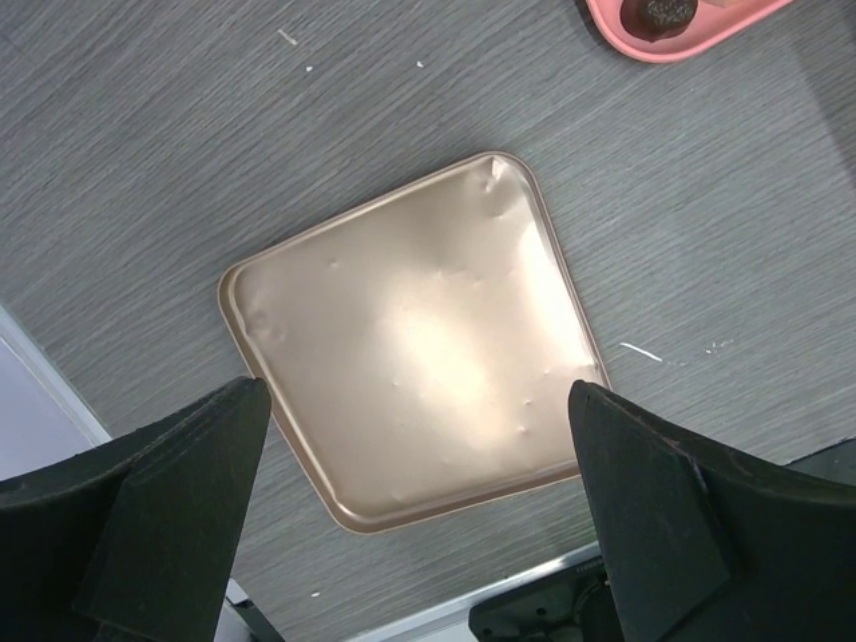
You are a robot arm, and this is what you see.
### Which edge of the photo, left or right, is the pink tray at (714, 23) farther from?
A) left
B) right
A

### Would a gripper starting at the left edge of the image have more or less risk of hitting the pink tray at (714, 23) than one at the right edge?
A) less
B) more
A

